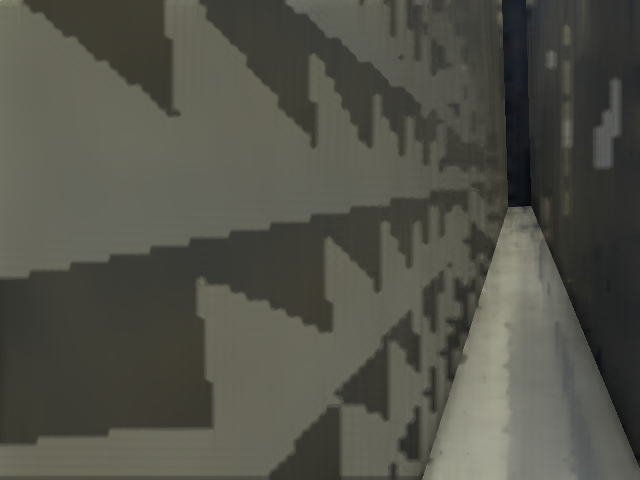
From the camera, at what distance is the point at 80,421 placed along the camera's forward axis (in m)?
0.062

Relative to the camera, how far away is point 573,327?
497 mm

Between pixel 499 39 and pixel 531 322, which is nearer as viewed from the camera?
pixel 531 322

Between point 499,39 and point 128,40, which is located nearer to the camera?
point 128,40

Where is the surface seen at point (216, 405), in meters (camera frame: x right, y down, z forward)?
(-0.022, 0.035, 0.089)

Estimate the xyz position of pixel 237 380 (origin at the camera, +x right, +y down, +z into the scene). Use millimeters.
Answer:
(-19, 32, 96)

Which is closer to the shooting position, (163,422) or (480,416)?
(163,422)

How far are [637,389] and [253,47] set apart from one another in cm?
29.2

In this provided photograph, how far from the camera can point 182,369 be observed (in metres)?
0.081

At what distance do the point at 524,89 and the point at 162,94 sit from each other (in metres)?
2.707

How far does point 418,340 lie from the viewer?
0.862ft

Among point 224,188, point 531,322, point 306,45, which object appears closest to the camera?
point 224,188

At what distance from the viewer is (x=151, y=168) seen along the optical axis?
2.95 inches

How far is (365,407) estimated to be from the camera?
17.2 cm

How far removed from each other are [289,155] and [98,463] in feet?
0.276

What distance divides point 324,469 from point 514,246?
108.6 cm

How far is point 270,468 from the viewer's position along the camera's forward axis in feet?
0.352

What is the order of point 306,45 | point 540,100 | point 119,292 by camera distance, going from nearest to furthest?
point 119,292 → point 306,45 → point 540,100

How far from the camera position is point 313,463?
0.129m

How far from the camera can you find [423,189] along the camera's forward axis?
288mm

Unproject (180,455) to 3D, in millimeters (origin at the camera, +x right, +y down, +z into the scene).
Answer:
(-26, 40, 79)

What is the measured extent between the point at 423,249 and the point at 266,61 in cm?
19.9

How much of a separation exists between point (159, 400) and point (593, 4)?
1.484ft
